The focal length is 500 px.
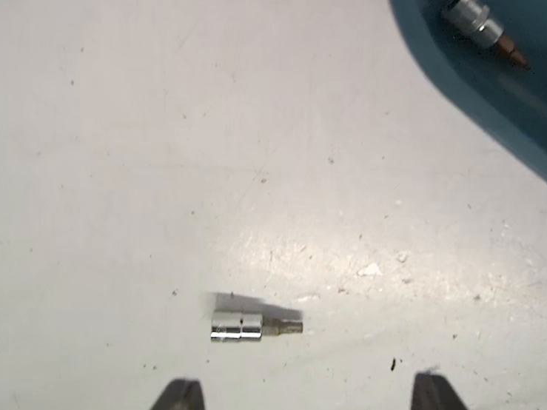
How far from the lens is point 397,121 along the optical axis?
18.7cm

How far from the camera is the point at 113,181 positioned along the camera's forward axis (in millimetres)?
200

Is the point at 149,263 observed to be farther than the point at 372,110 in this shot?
Yes

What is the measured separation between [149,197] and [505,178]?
141 mm

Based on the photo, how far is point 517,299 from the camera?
218mm

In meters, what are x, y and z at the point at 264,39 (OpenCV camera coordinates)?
(-0.003, -0.057, 0.175)

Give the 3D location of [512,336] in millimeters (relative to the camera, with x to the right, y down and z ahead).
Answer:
(103, 51, 225)

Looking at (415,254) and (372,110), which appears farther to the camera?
(415,254)

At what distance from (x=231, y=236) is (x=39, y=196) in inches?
3.07

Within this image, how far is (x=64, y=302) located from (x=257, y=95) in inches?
4.67

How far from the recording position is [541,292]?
8.51 inches

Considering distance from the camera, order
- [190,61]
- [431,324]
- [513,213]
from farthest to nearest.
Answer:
1. [431,324]
2. [513,213]
3. [190,61]

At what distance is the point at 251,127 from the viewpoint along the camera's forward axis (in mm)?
189

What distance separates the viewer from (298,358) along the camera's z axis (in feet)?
0.76

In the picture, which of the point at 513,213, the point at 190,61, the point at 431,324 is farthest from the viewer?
the point at 431,324

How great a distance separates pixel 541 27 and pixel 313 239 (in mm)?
114

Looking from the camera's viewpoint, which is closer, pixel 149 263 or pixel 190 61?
pixel 190 61

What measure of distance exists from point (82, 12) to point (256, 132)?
0.248ft

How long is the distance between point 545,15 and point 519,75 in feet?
0.07

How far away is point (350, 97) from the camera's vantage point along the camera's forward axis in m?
0.18

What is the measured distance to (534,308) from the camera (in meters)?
0.22

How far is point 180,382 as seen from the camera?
9.6 cm

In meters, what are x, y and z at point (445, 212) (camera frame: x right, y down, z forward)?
(0.069, 0.002, 0.202)
